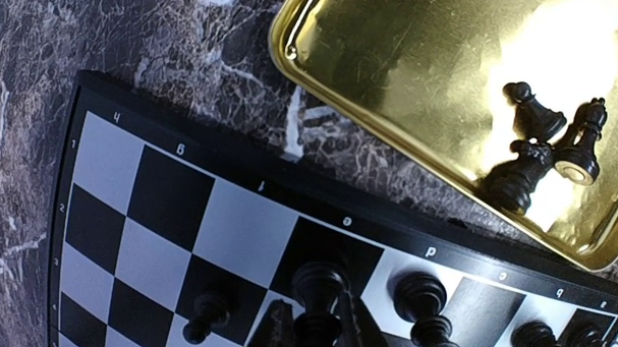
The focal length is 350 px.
1. Along the hand's own axes, what displacement gets it to the gold tray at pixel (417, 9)?
Estimate: 3.8 cm to the right, 7.8 cm up and 6.7 cm forward.
2. Which one is less far from the gripper tips: the board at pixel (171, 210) or the black pawn at pixel (536, 120)?
The answer is the board.
